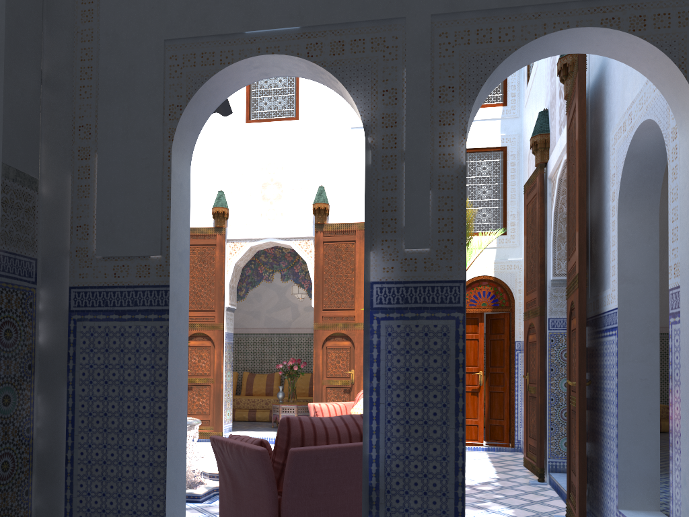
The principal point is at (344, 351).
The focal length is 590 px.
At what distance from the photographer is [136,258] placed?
6.99 ft

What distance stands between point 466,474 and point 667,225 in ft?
18.3

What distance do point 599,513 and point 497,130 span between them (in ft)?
15.5

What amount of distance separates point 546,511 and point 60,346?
9.79 feet

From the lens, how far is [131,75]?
2.15 m

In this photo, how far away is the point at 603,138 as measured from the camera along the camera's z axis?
3.02 meters

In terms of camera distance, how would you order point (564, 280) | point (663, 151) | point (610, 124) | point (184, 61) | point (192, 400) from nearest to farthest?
point (184, 61), point (663, 151), point (610, 124), point (564, 280), point (192, 400)

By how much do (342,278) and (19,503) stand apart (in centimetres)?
487

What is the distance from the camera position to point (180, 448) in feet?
6.67

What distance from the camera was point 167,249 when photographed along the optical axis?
211 cm

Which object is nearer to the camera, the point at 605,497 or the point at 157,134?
the point at 157,134

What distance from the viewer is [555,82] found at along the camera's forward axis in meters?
4.39

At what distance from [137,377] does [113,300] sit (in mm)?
295

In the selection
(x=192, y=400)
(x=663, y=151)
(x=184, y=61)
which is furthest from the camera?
(x=192, y=400)

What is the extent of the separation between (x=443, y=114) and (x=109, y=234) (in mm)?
1250

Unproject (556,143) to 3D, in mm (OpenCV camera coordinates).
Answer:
(1561, -1533, 4348)

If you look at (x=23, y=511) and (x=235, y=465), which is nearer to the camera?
(x=23, y=511)

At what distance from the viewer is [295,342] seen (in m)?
9.17

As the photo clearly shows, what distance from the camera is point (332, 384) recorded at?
664cm

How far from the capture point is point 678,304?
2.01m

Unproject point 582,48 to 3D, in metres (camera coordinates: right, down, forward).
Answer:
(0.75, -0.95, 1.85)

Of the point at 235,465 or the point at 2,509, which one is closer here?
the point at 2,509

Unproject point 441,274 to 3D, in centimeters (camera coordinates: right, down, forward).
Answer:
(32, -25, 194)
